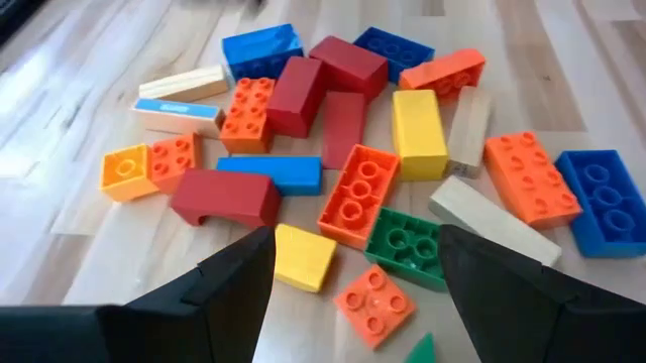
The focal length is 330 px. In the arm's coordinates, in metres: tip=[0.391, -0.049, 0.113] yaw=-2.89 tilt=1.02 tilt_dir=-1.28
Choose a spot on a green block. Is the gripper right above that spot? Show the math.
Green block: pixel (402, 242)
Spot straight below the gripper: (357, 313)
Offset right in the picture ≈ 0.029 m
Offset up in the picture ≈ 0.041 m
Picture right, in the arm's axes = (cos(yaw), sin(yaw)) = (cos(-2.89), sin(-2.89)) = (-0.969, -0.249)
Picture up, in the arm's axes = (-sin(yaw), cos(yaw)) = (0.249, -0.969)
Move = offset right · picture right + offset up · picture up = 0.029 · (-0.969, -0.249) + 0.041 · (0.249, -0.969) = (-0.018, -0.047) m
New position = tip + move = (0.391, -0.049) + (-0.018, -0.047) = (0.373, -0.096) m
Distance to move = √((-0.018)² + (-0.047)²) = 0.050 m
Lined up (within 0.02 m)? 0.050 ≥ 0.02, so no
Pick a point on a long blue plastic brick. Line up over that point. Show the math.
Long blue plastic brick: pixel (258, 50)
Spot straight below the gripper: (357, 313)
Offset right in the picture ≈ -0.071 m
Offset up in the picture ≈ 0.206 m
Picture right, in the arm's axes = (cos(yaw), sin(yaw)) = (cos(-2.89), sin(-2.89)) = (-0.969, -0.249)
Picture up, in the arm's axes = (-sin(yaw), cos(yaw)) = (0.249, -0.969)
Move = offset right · picture right + offset up · picture up = -0.071 · (-0.969, -0.249) + 0.206 · (0.249, -0.969) = (0.120, -0.182) m
New position = tip + move = (0.391, -0.049) + (0.120, -0.182) = (0.511, -0.231) m
Distance to move = √(0.120² + (-0.182)²) = 0.218 m
Already lined up (within 0.02 m)? 0.218 ≥ 0.02, so no
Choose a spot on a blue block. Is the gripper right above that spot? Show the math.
Blue block: pixel (609, 227)
Spot straight below the gripper: (357, 313)
Offset right in the picture ≈ 0.144 m
Offset up in the picture ≈ 0.041 m
Picture right, in the arm's axes = (cos(yaw), sin(yaw)) = (cos(-2.89), sin(-2.89)) = (-0.969, -0.249)
Picture up, in the arm's axes = (-sin(yaw), cos(yaw)) = (0.249, -0.969)
Move = offset right · picture right + offset up · picture up = 0.144 · (-0.969, -0.249) + 0.041 · (0.249, -0.969) = (-0.129, -0.076) m
New position = tip + move = (0.391, -0.049) + (-0.129, -0.076) = (0.262, -0.125) m
Distance to move = √((-0.129)² + (-0.076)²) = 0.150 m
Lined up (within 0.02 m)? 0.150 ≥ 0.02, so no
